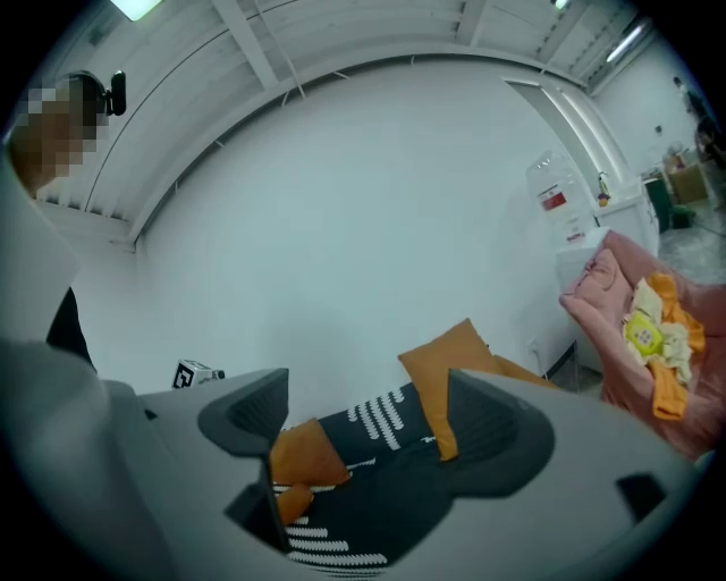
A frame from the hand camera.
**How far does the camera sit from the point at column 514, row 267?**
75.6 centimeters

**I want to know how far the point at column 306, row 202 is from the camera.**
84.9 centimeters

**From this vantage point, how far off is the point at column 272, row 295?**
86.3 centimeters

**what depth is the point at column 364, row 294 at**
82.0 centimeters

